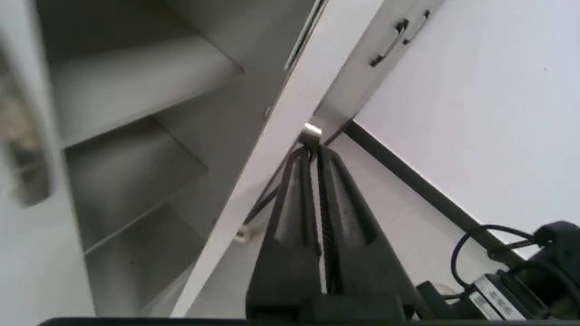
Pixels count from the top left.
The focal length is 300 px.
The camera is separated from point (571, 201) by 36.8 in.
